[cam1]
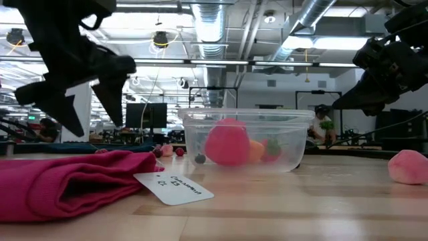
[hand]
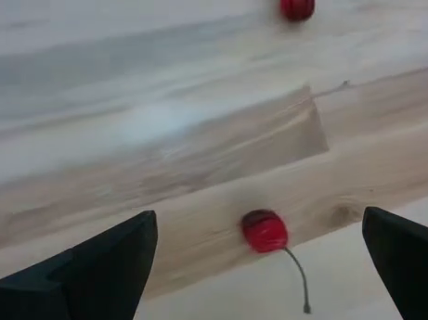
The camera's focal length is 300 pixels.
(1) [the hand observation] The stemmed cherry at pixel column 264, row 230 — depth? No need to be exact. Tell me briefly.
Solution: Approximately 144mm.
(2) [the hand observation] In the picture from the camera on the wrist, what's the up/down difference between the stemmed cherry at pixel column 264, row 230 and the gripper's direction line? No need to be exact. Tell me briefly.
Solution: Moving 21mm down aligns it.
